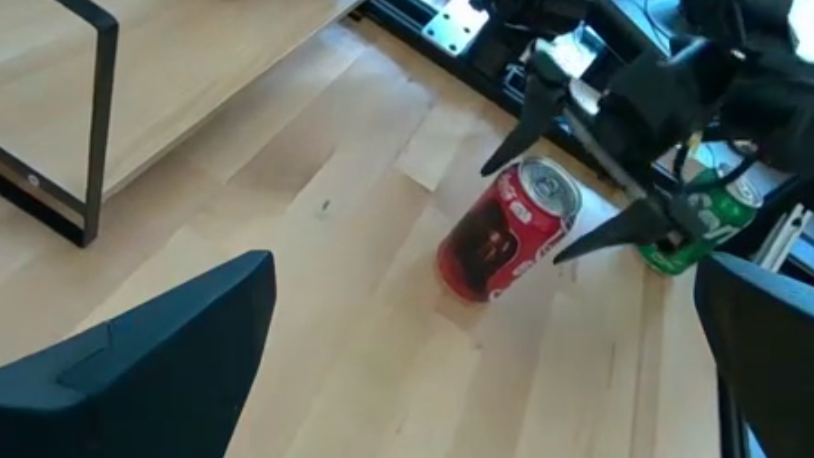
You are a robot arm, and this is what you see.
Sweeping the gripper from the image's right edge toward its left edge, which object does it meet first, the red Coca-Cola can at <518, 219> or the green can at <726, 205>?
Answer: the green can
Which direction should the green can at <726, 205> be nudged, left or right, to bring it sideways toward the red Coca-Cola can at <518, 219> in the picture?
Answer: left
